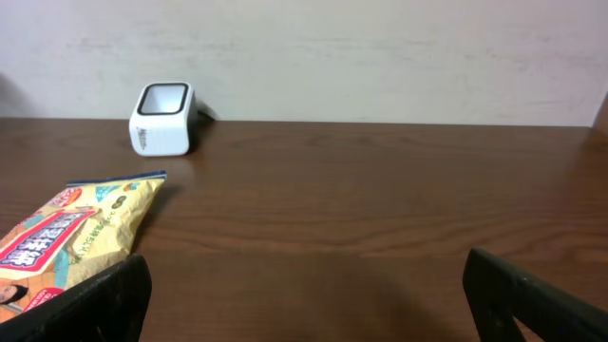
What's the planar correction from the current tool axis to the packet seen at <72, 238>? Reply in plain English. Move 21.8 centimeters left and 10.9 centimeters down.
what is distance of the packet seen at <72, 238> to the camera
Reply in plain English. Around 28.9 centimeters.
